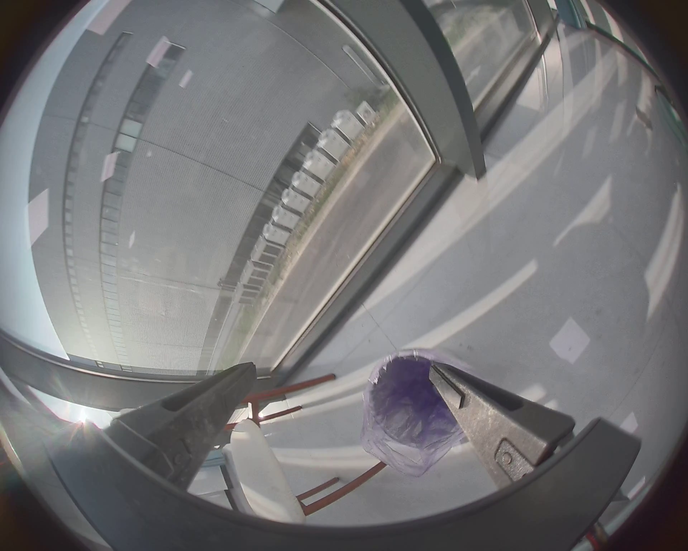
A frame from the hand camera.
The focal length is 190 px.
How far back from the lens is the surface at 196,159 (centimeters)? Round it. Just the number.
28
Camera-to-surface at 406,370 range (centimeters)? Round it. Just the number.
44
depth from camera for the surface at 395,198
In centimeters, please. Round it. Just the number.
62
Give the 3D distance separating the surface at 395,198 and the surface at 295,329. In centimeters, please. Round it. Just the number.
69
Compute the depth of the surface at 446,119 in camera coordinates. In centimeters, please. Round it. Just the number.
37
Tell me how far into the scene the surface at 295,329 sits, measured from the camera. In centimeters, please. Round it. Just the number.
83
